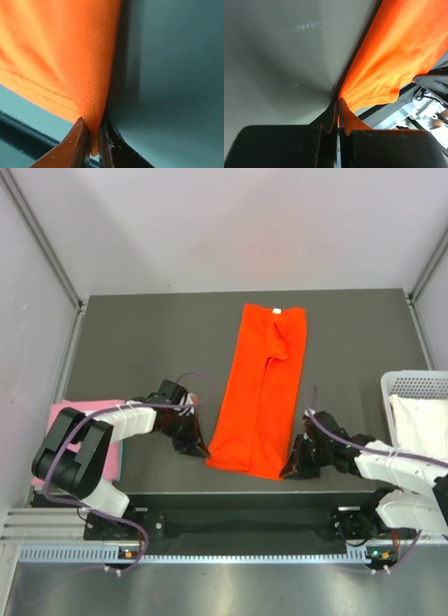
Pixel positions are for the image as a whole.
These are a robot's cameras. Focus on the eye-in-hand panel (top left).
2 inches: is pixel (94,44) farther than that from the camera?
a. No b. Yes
b. Yes
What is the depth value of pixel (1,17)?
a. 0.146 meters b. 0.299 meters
a. 0.146 meters
